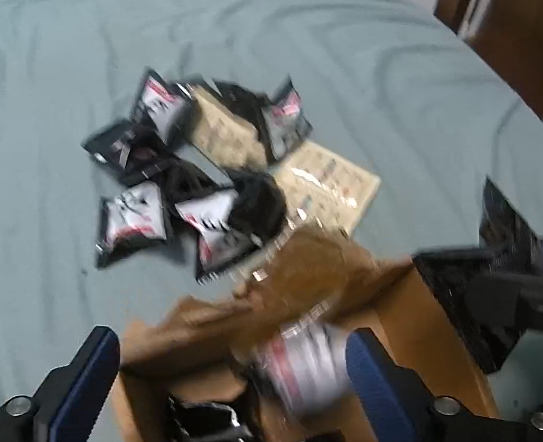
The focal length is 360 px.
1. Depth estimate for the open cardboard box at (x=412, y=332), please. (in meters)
0.207 metres
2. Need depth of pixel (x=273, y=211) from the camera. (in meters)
0.250 metres
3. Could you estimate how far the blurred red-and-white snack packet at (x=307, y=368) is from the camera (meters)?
0.169 metres
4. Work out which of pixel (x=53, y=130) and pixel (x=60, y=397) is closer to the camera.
Pixel (x=60, y=397)
